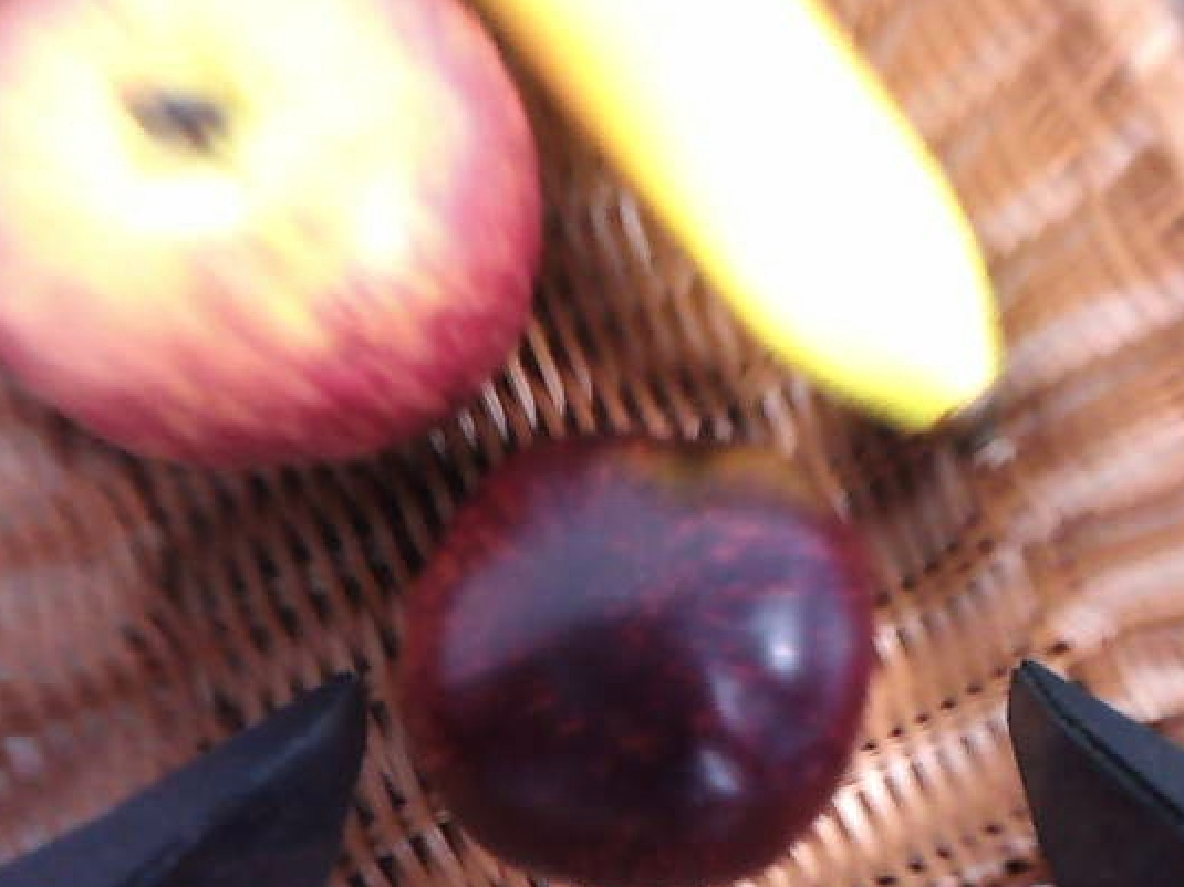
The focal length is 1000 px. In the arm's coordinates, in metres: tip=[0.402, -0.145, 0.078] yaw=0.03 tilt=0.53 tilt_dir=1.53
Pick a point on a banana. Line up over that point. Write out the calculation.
Banana: pixel (742, 167)
Where the gripper would land: (699, 696)
Error right in the image ≈ 0.006 m
Error up in the image ≈ 0.069 m
Image right, in the arm's axes = (cos(yaw), sin(yaw)) = (cos(0.03), sin(0.03)) = (1.000, 0.030)
Image up, in the arm's axes = (-sin(yaw), cos(yaw)) = (-0.030, 1.000)
Move = error right · image right + error up · image up = 0.006 · (1.000, 0.030) + 0.069 · (-0.030, 1.000) = (0.004, 0.069) m
Target = tip + move = (0.402, -0.145) + (0.004, 0.069) = (0.406, -0.076) m
Distance to move = √(0.004² + 0.069²) = 0.069 m
Already lined up (within 0.02 m)? 0.069 ≥ 0.02, so no
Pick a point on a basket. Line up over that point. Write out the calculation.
Basket: pixel (1118, 432)
Where the gripper would land: (699, 696)
Error right in the image ≈ 0.062 m
Error up in the image ≈ 0.036 m
Image right, in the arm's axes = (cos(yaw), sin(yaw)) = (cos(0.03), sin(0.03)) = (1.000, 0.030)
Image up, in the arm's axes = (-sin(yaw), cos(yaw)) = (-0.030, 1.000)
Move = error right · image right + error up · image up = 0.062 · (1.000, 0.030) + 0.036 · (-0.030, 1.000) = (0.061, 0.038) m
Target = tip + move = (0.402, -0.145) + (0.061, 0.038) = (0.463, -0.107) m
Distance to move = √(0.061² + 0.038²) = 0.072 m
Already lined up (within 0.02 m)? 0.072 ≥ 0.02, so no
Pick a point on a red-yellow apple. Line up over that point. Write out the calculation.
Red-yellow apple: pixel (235, 180)
Where the gripper would land: (699, 696)
Error right in the image ≈ -0.048 m
Error up in the image ≈ 0.053 m
Image right, in the arm's axes = (cos(yaw), sin(yaw)) = (cos(0.03), sin(0.03)) = (1.000, 0.030)
Image up, in the arm's axes = (-sin(yaw), cos(yaw)) = (-0.030, 1.000)
Move = error right · image right + error up · image up = -0.048 · (1.000, 0.030) + 0.053 · (-0.030, 1.000) = (-0.050, 0.052) m
Target = tip + move = (0.402, -0.145) + (-0.050, 0.052) = (0.352, -0.093) m
Distance to move = √((-0.050)² + 0.052²) = 0.072 m
Already lined up (within 0.02 m)? 0.072 ≥ 0.02, so no
